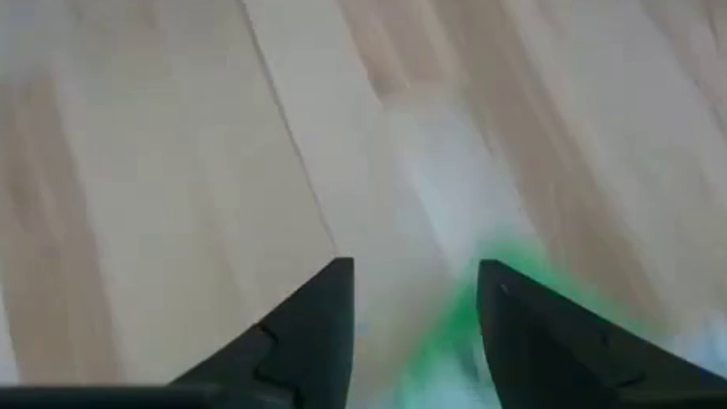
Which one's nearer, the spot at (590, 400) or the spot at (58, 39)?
spot at (590, 400)
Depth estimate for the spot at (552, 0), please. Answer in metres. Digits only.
0.263
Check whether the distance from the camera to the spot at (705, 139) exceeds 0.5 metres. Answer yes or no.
No.
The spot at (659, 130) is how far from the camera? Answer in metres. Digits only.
0.245
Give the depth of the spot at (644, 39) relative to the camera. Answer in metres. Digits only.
0.259
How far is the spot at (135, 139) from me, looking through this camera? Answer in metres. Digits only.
0.233
